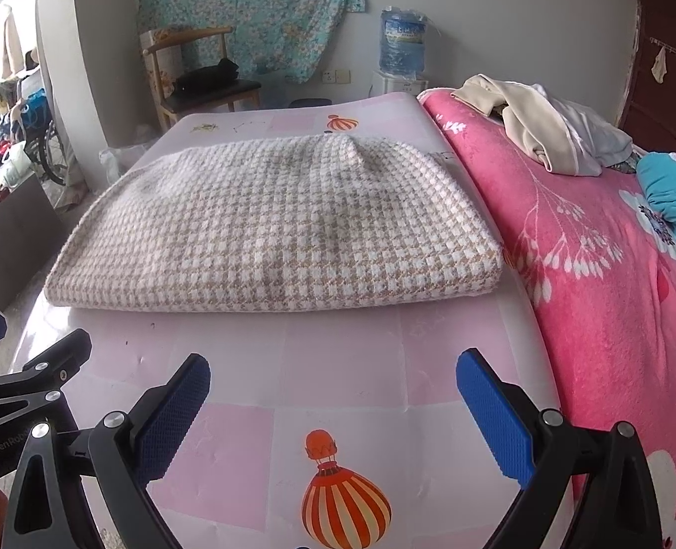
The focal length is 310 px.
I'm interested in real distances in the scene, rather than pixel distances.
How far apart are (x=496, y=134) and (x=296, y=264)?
1.457 feet

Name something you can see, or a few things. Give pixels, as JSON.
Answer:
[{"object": "dark door", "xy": [657, 66]}]

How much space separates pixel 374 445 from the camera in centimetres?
19.4

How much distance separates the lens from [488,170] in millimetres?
392

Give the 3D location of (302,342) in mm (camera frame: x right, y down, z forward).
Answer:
(-29, 56, 248)

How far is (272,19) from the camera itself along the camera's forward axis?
125.3 centimetres

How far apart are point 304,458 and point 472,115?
607mm

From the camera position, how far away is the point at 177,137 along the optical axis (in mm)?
545

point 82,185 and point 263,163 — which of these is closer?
point 263,163

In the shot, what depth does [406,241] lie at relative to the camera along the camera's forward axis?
25.6cm

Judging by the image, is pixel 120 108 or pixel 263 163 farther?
pixel 120 108

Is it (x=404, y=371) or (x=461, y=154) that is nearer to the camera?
(x=404, y=371)

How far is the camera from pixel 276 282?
23.7cm

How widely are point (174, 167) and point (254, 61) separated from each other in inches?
61.38

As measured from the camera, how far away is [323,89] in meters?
1.618

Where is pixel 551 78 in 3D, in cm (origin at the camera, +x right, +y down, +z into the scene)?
(154.6, -139.3, 145.3)

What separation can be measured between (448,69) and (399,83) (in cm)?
45.4

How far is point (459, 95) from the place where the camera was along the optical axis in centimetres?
54.6
